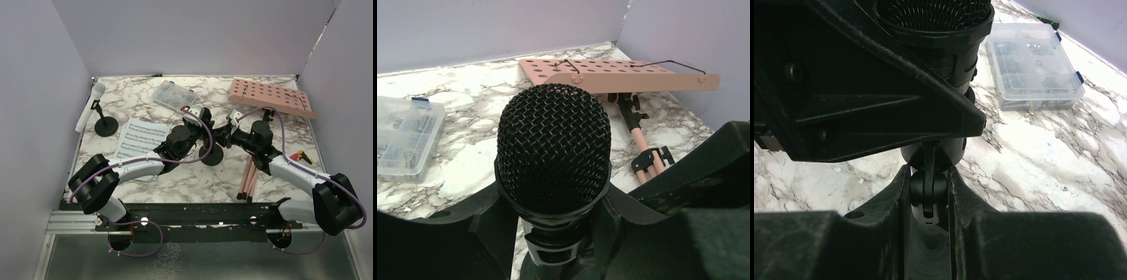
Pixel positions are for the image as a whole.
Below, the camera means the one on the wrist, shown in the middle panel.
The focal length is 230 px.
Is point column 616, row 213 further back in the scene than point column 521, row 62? no
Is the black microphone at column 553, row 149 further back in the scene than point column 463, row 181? no
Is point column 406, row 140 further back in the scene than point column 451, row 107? no
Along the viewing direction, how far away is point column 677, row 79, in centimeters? The camera sees point column 677, row 79 at a depth of 45.3 cm.
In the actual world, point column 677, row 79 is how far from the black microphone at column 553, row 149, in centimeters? A string stretched from point column 677, row 79 to the black microphone at column 553, row 149 would measure 45.2 cm.
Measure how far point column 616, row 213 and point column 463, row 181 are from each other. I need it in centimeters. Straight-line distance, point column 616, row 213 to point column 463, row 181: 32.9 cm.
